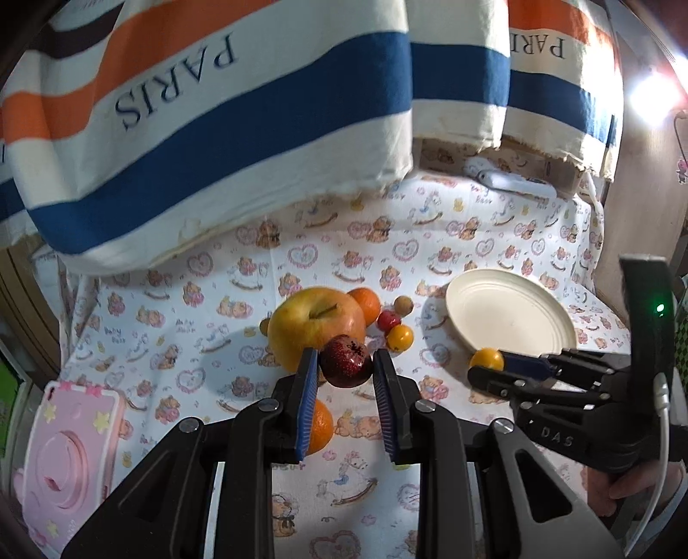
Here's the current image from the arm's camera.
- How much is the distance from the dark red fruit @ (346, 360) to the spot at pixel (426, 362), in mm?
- approx. 174 mm
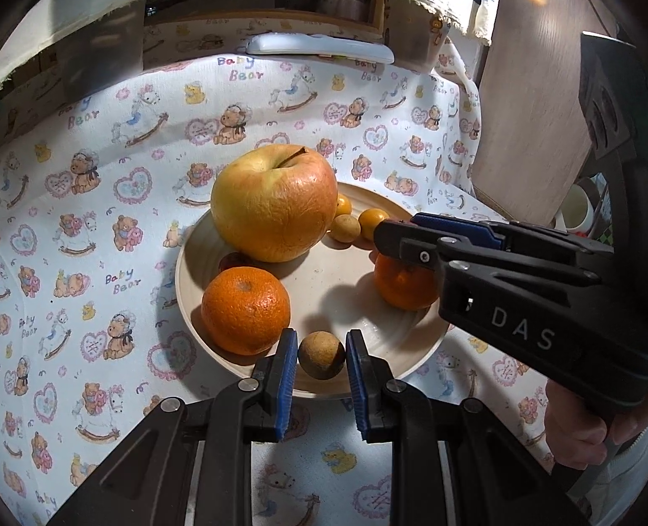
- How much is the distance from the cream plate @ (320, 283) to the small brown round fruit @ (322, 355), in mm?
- approx. 75 mm
